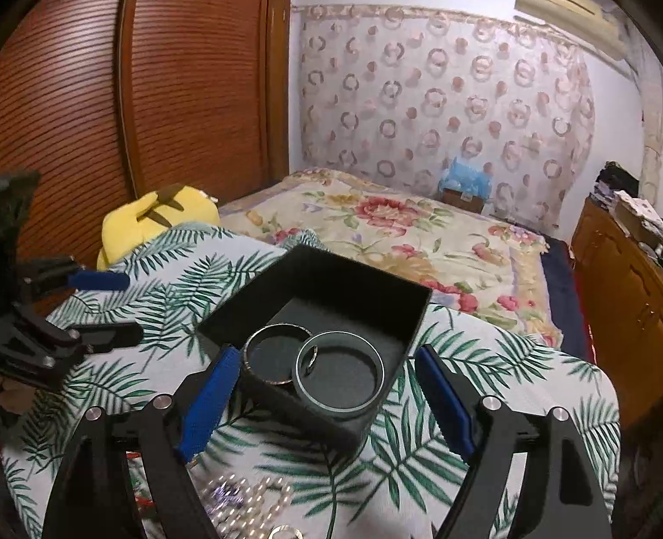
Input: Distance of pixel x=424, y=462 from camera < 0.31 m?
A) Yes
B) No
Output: A
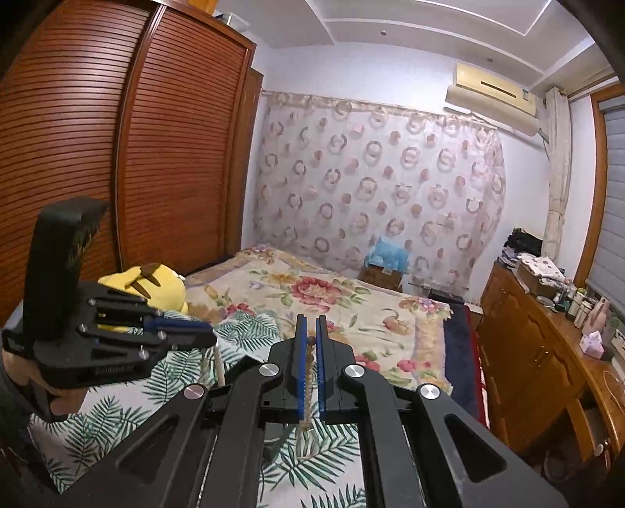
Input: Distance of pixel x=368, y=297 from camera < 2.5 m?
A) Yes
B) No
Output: A
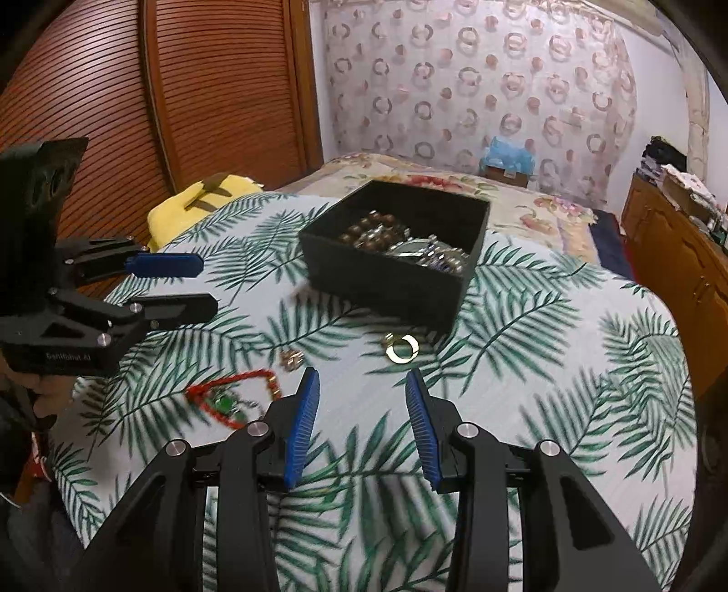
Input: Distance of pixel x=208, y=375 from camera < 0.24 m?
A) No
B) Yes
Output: B
